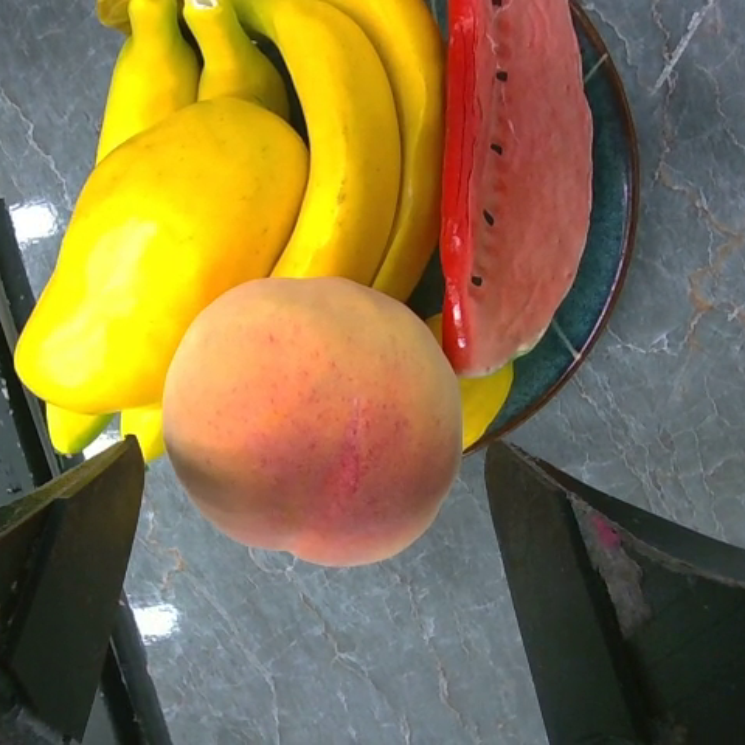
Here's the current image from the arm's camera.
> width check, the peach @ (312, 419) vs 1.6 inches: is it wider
yes
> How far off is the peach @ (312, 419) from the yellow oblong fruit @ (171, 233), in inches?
3.0 inches
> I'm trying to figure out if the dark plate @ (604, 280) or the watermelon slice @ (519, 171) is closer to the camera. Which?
the watermelon slice
